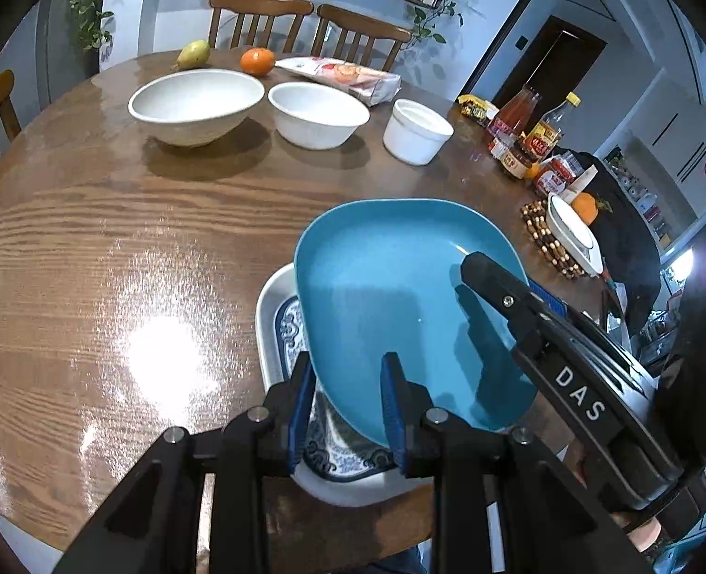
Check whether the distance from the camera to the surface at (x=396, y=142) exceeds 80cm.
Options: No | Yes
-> No
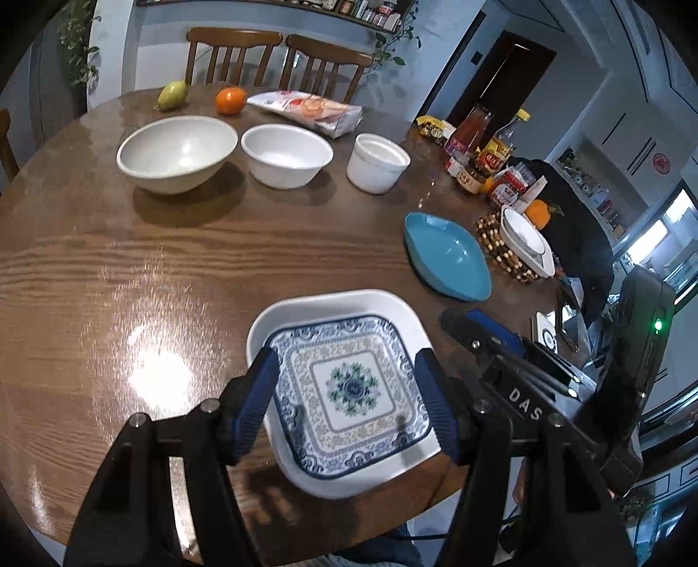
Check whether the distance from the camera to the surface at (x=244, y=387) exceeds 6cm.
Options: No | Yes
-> Yes
